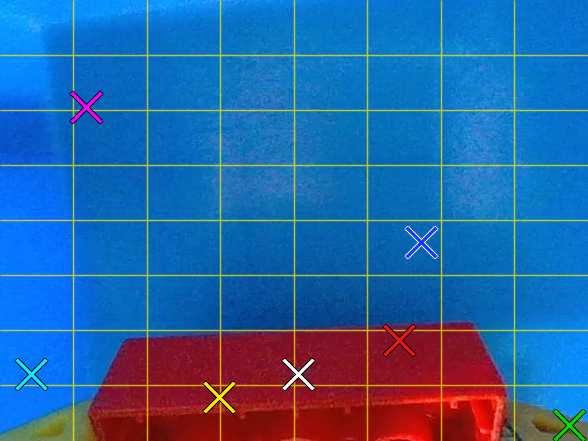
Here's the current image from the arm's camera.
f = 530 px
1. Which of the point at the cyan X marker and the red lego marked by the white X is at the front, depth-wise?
The red lego marked by the white X.
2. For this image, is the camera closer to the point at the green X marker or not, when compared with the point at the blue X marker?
Yes.
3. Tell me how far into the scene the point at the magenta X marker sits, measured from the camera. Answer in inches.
4.6 in.
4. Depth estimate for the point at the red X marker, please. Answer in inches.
3.4 in.
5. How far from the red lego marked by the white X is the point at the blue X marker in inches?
1.8 in.
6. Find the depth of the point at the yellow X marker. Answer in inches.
3.1 in.
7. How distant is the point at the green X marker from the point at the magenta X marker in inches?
4.3 in.
